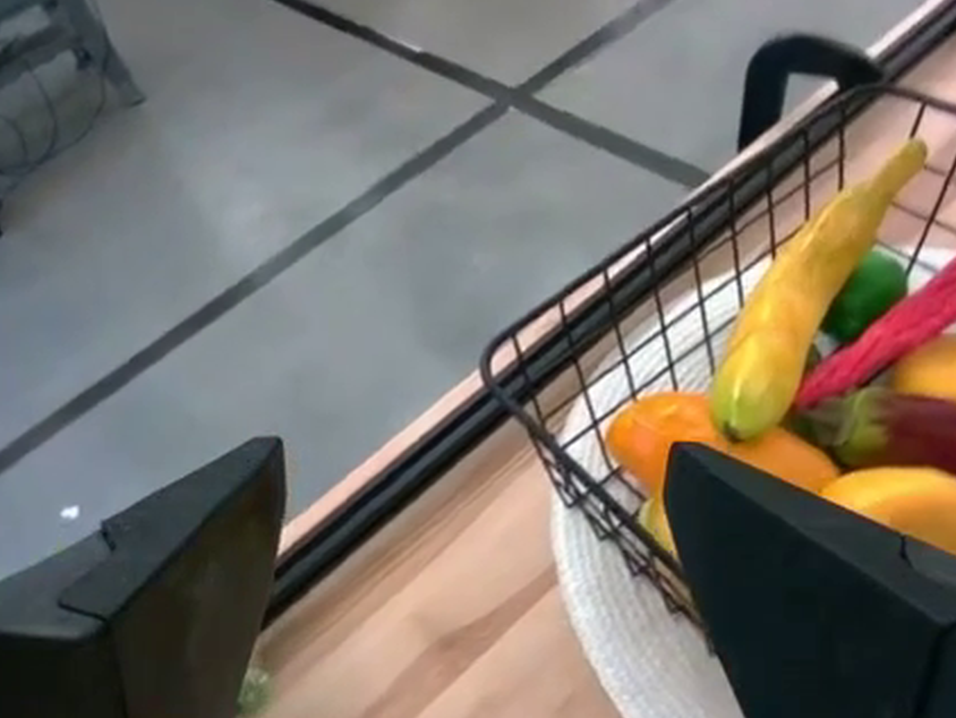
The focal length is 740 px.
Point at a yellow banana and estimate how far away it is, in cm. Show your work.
Location: (805, 300)
Endpoints: (773, 260), (836, 295)
Size in pixels = √((836 − 773)² + (295 − 260)²) = 72 px
Actual size ≈ 3.7 cm
Depth = focal length × actual size ÷ size in pixels = 740 × 3.7 ÷ 72 = 38.0 cm
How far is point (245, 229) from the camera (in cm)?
215.8
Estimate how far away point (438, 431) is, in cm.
45.0
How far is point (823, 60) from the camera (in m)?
0.554
